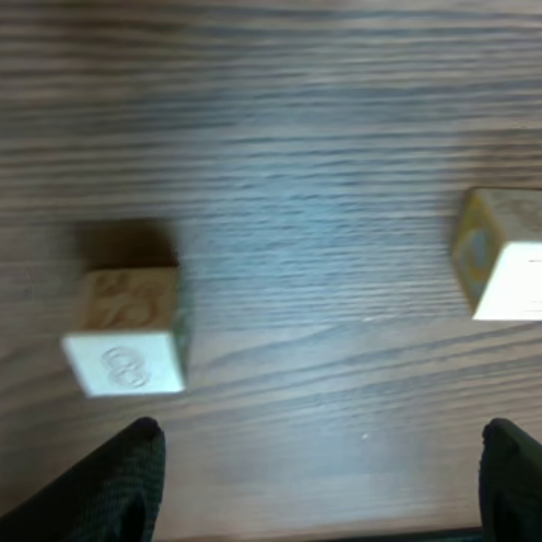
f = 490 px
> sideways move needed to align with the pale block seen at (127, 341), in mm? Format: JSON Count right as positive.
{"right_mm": -55}
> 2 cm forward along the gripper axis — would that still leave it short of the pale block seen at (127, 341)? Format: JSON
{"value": true}
